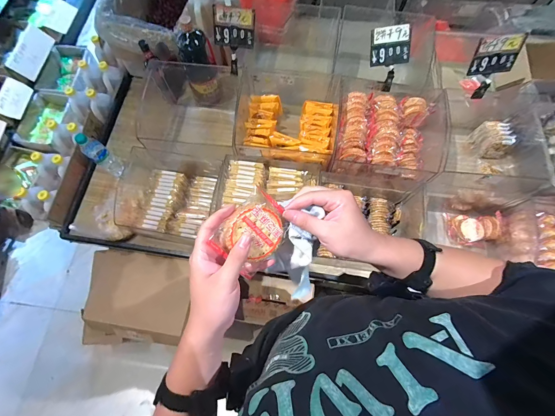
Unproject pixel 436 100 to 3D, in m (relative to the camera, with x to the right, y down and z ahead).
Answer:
(0.492, -0.334, 0.843)

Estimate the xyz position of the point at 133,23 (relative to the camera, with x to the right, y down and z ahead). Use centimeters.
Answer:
(-53.2, -68.1, 98.8)

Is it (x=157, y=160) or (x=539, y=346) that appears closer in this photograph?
(x=539, y=346)

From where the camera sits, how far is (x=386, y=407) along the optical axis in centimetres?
22.7

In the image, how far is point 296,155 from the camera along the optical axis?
33.44 inches

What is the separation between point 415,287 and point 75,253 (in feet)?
6.201

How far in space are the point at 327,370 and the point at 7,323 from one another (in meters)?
2.036

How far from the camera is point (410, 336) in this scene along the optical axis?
0.276 metres

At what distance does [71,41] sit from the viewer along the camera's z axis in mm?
1991

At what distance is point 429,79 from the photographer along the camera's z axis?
85.0cm

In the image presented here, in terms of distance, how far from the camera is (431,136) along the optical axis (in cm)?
94.7

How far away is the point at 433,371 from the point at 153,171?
0.977m

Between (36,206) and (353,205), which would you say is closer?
(353,205)

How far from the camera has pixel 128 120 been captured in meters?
1.122

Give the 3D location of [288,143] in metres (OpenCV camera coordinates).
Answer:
(0.035, -0.208, 0.862)

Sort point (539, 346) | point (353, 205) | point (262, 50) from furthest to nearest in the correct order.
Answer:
point (262, 50) → point (353, 205) → point (539, 346)

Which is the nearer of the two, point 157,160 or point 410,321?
point 410,321

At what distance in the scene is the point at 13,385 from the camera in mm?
1365

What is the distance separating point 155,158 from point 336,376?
90.3 centimetres

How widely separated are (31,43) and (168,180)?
181.3 centimetres

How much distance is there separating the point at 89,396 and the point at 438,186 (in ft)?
6.459

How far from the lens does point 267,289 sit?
121.3cm

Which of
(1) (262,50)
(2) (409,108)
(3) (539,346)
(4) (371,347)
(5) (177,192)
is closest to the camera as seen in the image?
(3) (539,346)
